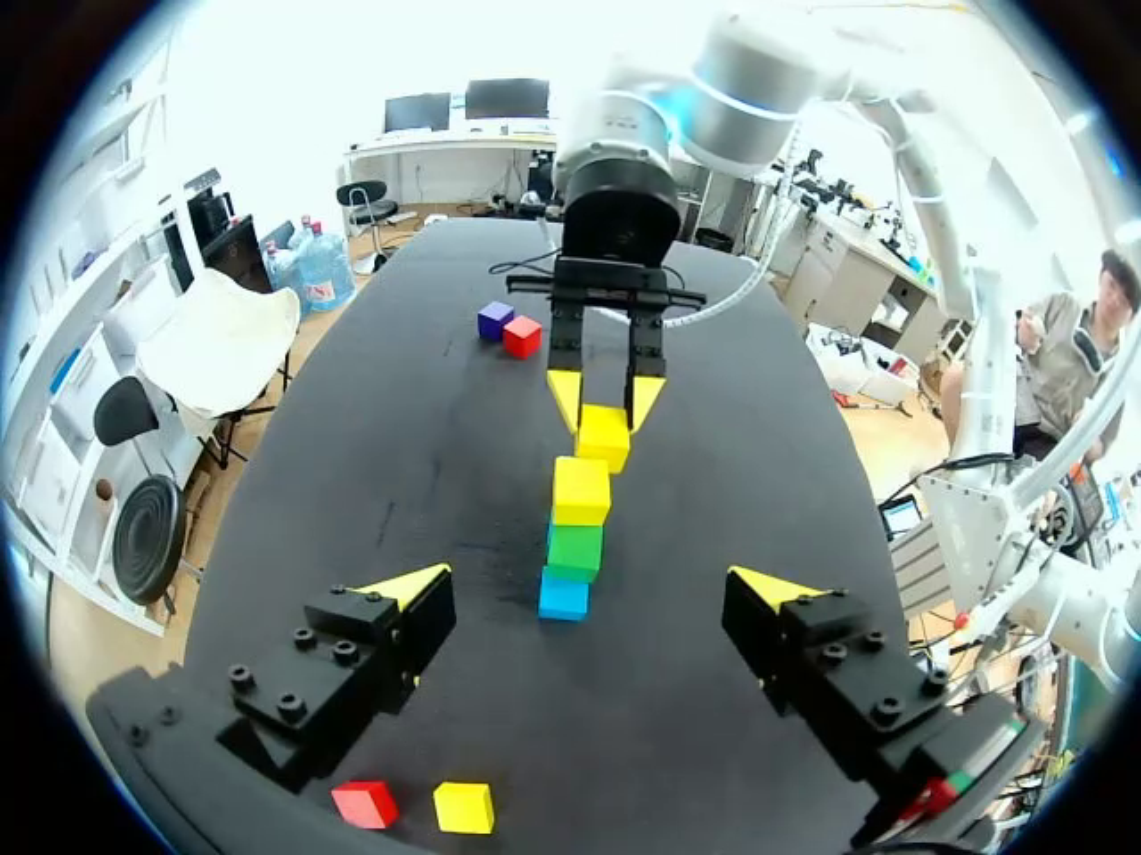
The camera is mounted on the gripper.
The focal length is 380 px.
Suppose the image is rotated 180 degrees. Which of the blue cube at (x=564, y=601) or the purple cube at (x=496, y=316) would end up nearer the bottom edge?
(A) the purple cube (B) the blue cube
A
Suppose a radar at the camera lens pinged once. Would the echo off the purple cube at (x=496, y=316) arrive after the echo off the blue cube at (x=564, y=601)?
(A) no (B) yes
B
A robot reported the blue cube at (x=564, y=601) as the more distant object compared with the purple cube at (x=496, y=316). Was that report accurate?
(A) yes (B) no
B
